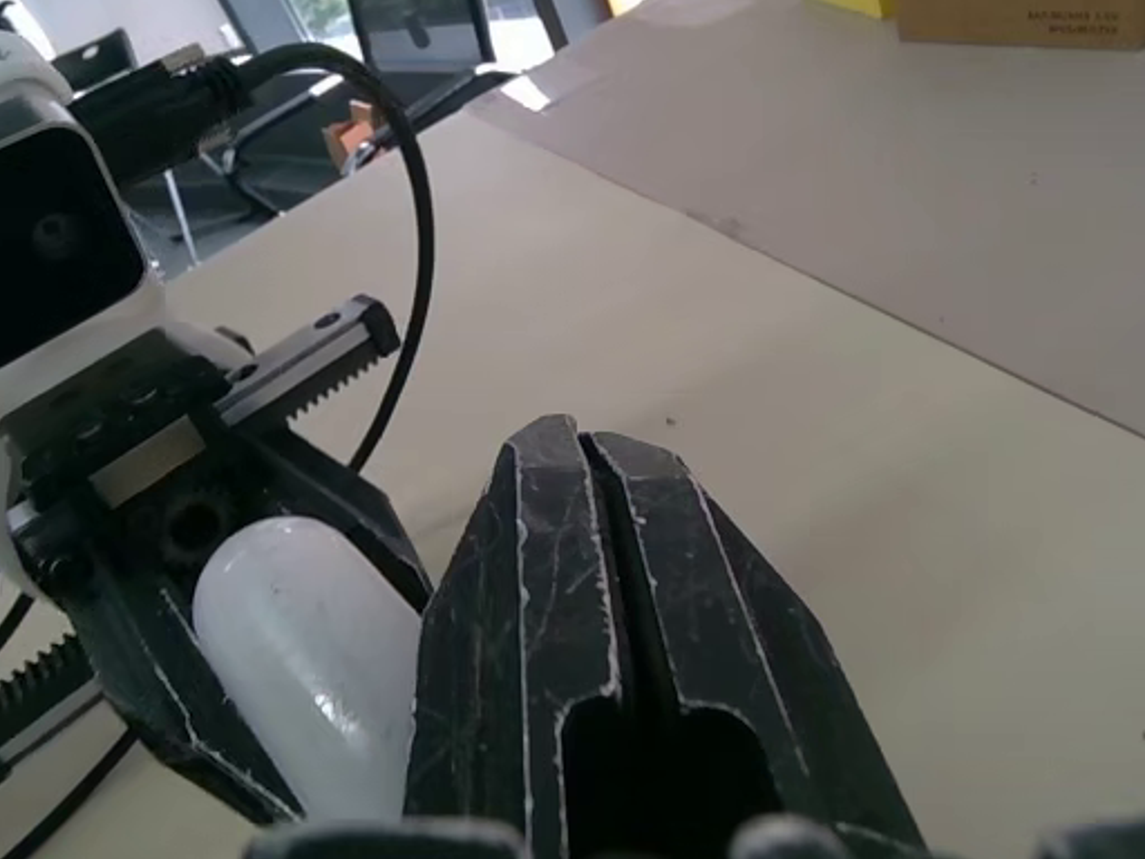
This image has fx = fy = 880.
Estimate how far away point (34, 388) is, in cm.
14.4
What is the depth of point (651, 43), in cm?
64.3
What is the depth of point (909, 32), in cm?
47.8
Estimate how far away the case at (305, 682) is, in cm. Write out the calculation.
True size: about 2.1 cm
Edge pixels: (246, 721), (415, 611)
Size in pixels = sqrt((415 - 246)^2 + (721 - 611)^2) = 202 px
Depth = focal length * true size / size in pixels = 880 * 2.1 / 202 = 9.1 cm
